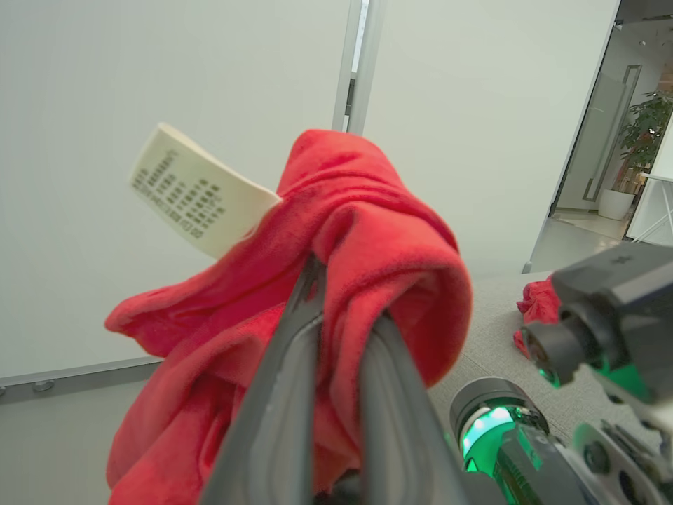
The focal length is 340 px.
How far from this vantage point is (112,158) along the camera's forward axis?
62.5cm

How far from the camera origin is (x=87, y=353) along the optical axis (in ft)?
2.34

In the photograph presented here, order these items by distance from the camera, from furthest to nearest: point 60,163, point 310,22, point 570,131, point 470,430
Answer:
point 570,131 → point 310,22 → point 60,163 → point 470,430

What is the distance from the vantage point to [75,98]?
0.57 m

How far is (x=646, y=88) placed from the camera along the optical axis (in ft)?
11.64

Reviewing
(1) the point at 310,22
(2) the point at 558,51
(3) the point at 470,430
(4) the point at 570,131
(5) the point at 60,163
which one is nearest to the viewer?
(3) the point at 470,430

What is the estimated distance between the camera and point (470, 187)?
112.0 cm

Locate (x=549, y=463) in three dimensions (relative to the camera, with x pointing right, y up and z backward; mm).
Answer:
(70, -69, -108)

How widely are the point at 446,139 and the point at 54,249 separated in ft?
3.23

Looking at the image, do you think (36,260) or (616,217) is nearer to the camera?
(36,260)

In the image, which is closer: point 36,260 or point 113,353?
point 36,260

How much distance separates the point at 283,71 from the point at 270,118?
98 millimetres

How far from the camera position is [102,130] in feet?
1.98

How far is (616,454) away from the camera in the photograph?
0.09 m

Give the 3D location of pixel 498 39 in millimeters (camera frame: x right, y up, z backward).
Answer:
(449, 589, -964)

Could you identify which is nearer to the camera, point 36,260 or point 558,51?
point 36,260

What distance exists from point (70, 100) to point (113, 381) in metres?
0.62

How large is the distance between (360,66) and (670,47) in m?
4.48

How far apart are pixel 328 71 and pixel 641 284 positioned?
0.81m

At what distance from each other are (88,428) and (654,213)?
4.66 meters

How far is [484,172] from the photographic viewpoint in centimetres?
112.6

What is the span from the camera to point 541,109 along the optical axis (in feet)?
3.80

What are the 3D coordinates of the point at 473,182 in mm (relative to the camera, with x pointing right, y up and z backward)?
(439, 225, -1117)
